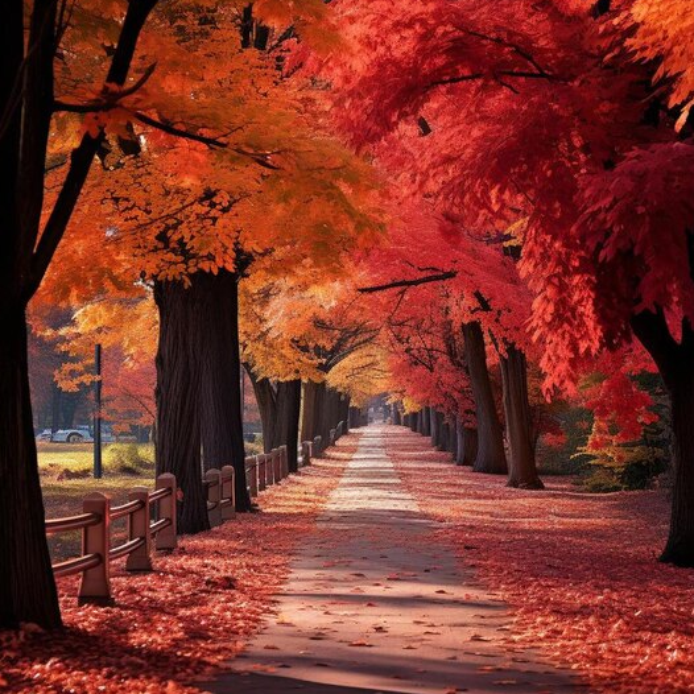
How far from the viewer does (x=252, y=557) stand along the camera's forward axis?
54.3 feet

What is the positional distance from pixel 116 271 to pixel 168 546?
4159mm

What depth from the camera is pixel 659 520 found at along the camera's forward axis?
2568 cm

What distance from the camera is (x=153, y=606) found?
11.9 m

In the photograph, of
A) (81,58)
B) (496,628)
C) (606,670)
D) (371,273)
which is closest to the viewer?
(606,670)

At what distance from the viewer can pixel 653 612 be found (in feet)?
37.4

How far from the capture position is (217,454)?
25.2 metres

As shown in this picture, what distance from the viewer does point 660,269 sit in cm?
1277

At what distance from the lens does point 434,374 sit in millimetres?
48402

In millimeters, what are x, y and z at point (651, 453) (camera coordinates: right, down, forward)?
(8948, 3125, 34626)

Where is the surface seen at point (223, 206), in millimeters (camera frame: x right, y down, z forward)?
(-1788, -2037, 17205)

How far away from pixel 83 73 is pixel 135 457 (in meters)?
48.9

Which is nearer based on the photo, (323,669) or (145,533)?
(323,669)

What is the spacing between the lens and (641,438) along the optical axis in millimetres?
34385

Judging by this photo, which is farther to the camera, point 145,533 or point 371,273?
point 371,273

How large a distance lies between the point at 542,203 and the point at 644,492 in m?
20.8

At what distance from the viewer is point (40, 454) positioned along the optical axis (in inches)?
3010

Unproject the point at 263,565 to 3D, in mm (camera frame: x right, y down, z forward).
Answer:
(-1108, 2890, 15669)

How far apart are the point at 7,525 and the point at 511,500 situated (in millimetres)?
21600

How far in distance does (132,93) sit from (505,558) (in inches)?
352

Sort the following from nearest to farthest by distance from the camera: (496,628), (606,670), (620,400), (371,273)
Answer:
(606,670)
(496,628)
(620,400)
(371,273)

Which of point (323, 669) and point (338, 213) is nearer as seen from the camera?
point (323, 669)

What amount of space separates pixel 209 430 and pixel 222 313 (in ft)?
8.90
